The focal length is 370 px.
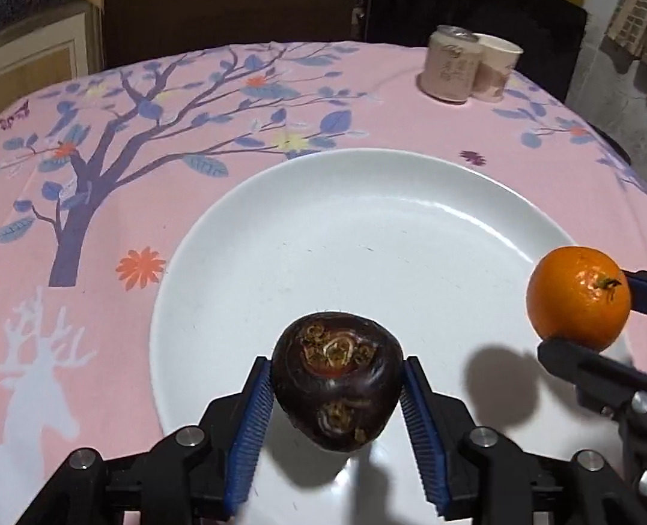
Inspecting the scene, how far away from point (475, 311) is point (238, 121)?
0.886 ft

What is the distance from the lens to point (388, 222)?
0.780 feet

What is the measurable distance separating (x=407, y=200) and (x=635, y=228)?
25.4 centimetres

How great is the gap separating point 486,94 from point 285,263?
39.2 centimetres

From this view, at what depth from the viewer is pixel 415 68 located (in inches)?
18.54

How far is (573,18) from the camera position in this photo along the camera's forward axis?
103.9cm

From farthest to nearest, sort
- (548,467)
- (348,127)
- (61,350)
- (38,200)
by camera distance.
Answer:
(348,127)
(38,200)
(61,350)
(548,467)

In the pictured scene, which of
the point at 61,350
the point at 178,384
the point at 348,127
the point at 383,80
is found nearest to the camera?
the point at 178,384

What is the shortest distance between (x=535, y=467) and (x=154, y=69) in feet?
1.784

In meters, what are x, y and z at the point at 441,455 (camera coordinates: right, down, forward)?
(0.026, 0.043, 0.072)

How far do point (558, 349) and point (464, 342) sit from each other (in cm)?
7.7

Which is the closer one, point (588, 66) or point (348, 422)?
point (348, 422)

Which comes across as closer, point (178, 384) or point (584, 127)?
point (178, 384)

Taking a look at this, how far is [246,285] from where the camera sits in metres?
0.193

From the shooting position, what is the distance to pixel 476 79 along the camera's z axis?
1.353ft

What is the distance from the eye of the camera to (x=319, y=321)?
0.119 metres

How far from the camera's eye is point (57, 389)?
0.496ft

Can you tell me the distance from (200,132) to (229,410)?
11.43 inches

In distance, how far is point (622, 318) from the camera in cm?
10.5

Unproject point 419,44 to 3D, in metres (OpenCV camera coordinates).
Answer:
(0.321, -0.756, 1.086)

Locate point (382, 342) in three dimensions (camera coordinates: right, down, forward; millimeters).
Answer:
(18, 25, 112)

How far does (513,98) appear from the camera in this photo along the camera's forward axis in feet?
1.468

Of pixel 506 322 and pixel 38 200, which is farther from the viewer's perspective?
pixel 38 200
